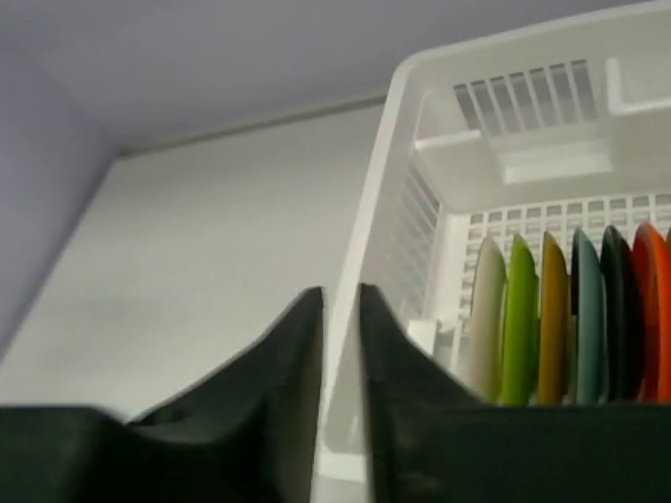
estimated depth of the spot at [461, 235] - 62 cm
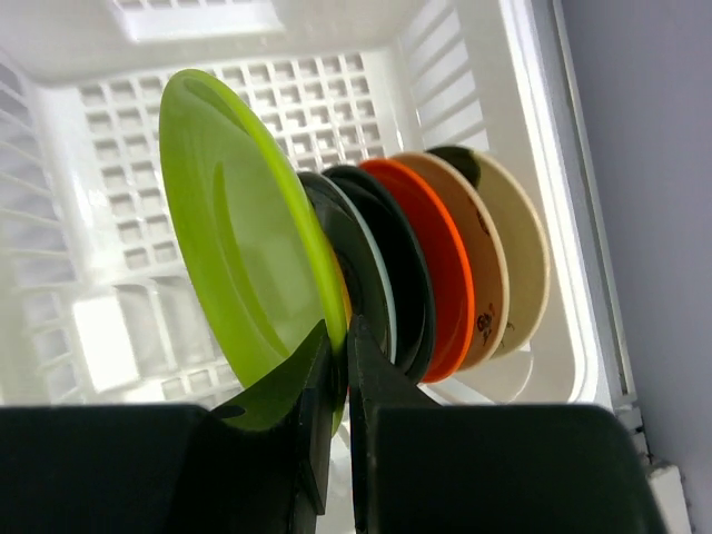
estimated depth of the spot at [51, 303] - 24 cm
